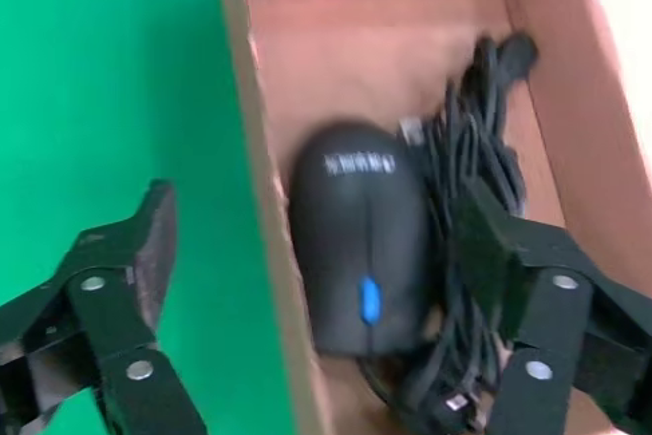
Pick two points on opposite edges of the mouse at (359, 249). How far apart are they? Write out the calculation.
Physical size ≈ 10.6 cm
Edges: (355, 120), (363, 356)
Apparent size = √((363 - 355)² + (356 - 120)²) = 236 px
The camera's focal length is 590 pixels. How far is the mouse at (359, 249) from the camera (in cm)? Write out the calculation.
Distance = focal length × physical size / apparent size = 590 × 10.6 / 236 = 26.5 cm
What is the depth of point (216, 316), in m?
0.262
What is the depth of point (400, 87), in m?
0.309
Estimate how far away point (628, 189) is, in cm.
28.5
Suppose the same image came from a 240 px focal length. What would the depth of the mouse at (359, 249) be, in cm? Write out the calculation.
Distance = focal length × physical size / apparent size = 240 × 10.6 / 236 = 10.8 cm
